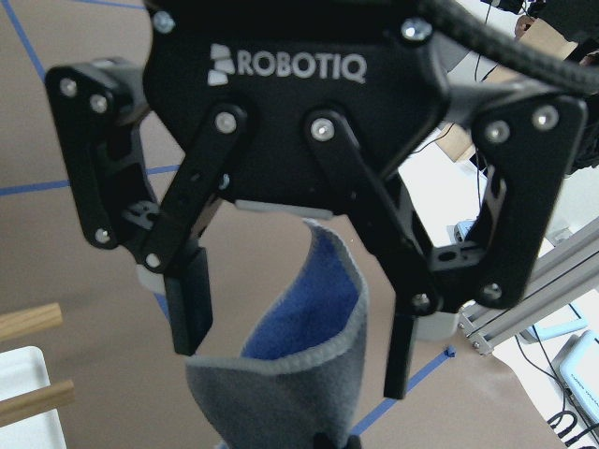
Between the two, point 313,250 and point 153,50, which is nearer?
point 153,50

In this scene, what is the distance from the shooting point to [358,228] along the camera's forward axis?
0.384ft

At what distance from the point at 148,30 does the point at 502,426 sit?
0.84 meters

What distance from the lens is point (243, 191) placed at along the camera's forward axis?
12.3 centimetres

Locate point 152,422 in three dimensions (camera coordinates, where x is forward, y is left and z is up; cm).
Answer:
(38.4, 13.2, -17.7)

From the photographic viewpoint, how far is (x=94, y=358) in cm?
39.6

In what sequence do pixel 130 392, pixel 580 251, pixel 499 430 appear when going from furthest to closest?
1. pixel 499 430
2. pixel 580 251
3. pixel 130 392

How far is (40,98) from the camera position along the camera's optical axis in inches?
22.32

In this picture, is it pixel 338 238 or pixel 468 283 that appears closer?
pixel 468 283

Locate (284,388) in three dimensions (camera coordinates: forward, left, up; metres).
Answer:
(0.139, 0.005, -0.053)

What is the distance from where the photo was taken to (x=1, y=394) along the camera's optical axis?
1.140 feet

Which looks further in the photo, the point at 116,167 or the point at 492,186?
the point at 116,167

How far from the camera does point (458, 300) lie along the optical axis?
0.401ft

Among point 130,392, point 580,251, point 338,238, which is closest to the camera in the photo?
point 338,238

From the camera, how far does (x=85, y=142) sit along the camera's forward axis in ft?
0.40

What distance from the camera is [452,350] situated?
60.7 cm

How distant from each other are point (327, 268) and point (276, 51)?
102 millimetres

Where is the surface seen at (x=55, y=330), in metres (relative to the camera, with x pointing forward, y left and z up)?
(0.396, 0.225, -0.099)

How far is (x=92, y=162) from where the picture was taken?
0.408 ft

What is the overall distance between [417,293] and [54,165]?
513mm

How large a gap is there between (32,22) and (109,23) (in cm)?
12.3

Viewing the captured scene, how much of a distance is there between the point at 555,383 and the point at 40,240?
880 mm
